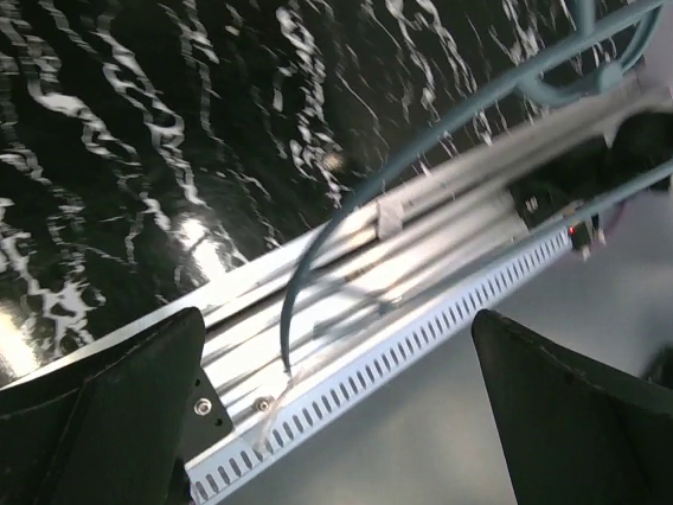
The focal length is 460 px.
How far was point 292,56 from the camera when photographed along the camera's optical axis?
0.447 meters

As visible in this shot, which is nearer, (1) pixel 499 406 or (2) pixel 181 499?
(1) pixel 499 406

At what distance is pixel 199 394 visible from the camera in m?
0.383

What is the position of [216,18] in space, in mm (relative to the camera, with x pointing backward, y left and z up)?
(-417, 107, 209)

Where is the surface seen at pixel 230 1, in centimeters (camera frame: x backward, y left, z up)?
(-42.3, 9.6, 22.7)

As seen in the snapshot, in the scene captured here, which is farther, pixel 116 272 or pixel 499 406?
pixel 116 272

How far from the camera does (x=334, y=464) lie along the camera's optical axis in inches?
17.41

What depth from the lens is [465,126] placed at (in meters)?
0.539

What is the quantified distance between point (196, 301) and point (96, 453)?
32.1cm

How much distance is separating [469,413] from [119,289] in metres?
0.389

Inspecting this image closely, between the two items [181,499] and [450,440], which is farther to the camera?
[450,440]

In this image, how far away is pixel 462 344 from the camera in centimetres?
51.9

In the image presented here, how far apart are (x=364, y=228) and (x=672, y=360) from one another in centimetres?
57.1

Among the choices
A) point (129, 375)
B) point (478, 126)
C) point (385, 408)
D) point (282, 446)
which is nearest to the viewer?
point (129, 375)

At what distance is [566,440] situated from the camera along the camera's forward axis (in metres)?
0.089

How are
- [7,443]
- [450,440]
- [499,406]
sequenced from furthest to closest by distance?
[450,440]
[499,406]
[7,443]

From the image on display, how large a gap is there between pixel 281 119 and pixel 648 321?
0.624m

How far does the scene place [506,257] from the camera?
548 millimetres

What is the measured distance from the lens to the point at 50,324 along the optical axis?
348mm

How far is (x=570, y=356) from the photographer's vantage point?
10.3cm

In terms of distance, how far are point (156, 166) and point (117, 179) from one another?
0.032 m

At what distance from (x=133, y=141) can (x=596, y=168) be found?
0.499 m

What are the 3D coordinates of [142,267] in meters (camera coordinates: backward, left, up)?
(-0.379, 0.158, -0.012)
